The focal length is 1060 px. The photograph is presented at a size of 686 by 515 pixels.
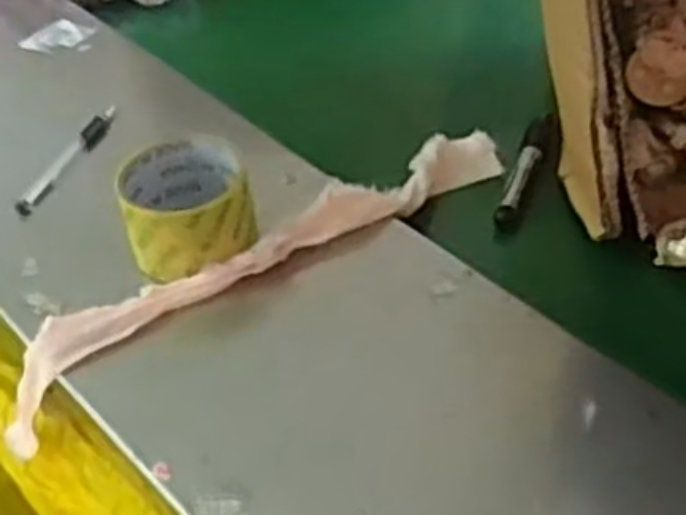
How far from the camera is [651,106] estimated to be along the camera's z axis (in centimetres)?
70.4

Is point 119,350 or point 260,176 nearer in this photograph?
point 119,350

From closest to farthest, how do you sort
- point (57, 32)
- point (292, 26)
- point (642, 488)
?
point (642, 488), point (57, 32), point (292, 26)

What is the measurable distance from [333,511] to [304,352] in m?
0.122

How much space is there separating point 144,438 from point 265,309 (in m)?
0.124

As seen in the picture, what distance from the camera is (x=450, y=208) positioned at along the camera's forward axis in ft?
2.501

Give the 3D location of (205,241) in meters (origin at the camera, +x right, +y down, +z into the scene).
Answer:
(-0.087, -0.010, 0.670)

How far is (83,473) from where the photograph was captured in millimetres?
660

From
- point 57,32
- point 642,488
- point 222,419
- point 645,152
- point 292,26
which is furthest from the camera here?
point 292,26

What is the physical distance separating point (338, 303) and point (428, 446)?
131mm

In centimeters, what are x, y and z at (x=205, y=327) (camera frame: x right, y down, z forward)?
(-8.6, 4.4, 66.5)

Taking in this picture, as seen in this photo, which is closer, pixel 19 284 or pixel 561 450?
pixel 561 450

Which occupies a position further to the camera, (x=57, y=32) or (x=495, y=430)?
(x=57, y=32)

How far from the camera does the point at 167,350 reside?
64.8 centimetres

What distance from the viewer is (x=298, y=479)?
22.12 inches

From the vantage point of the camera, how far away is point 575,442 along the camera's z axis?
0.557 metres

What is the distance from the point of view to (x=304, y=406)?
1.988 ft

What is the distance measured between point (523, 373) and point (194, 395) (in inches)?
7.46

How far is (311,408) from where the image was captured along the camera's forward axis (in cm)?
60.4

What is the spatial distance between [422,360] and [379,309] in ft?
0.168

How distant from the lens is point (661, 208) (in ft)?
2.316

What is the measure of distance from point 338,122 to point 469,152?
1.591 ft

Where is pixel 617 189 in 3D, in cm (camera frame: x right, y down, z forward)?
(17.3, -4.3, 67.2)
